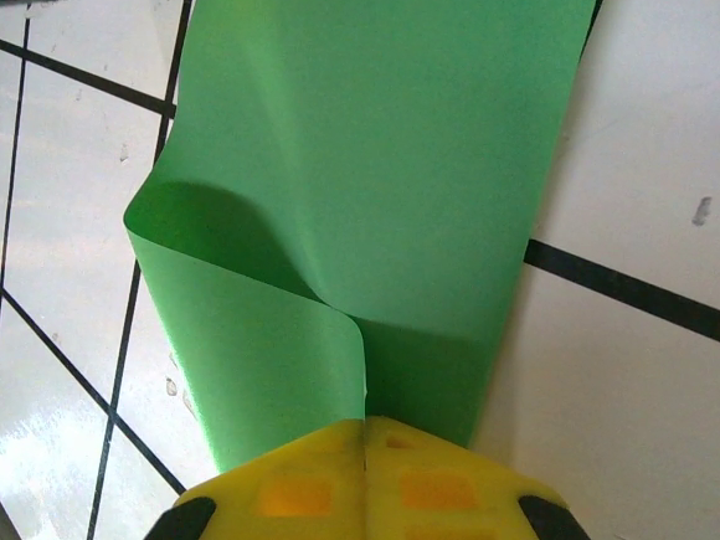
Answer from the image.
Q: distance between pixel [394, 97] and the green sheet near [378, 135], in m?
Approx. 0.007 meters.

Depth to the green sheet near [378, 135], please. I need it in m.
Approx. 0.091 meters.

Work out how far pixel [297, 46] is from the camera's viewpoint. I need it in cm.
Approx. 10.1 centimeters.

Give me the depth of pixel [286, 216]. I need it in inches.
Approx. 4.2 inches.

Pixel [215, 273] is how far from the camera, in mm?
Approx. 116 millimeters.

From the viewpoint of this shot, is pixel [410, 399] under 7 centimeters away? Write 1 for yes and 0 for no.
0

